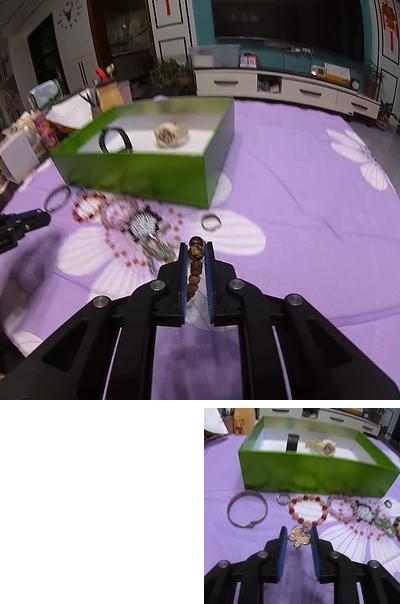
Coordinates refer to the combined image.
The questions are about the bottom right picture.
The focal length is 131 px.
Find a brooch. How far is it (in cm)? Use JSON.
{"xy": [299, 537], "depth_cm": 12.3}
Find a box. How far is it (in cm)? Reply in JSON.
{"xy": [311, 474], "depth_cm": 18.6}
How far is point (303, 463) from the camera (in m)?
0.17
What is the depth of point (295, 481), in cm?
19.4
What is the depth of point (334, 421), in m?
1.69
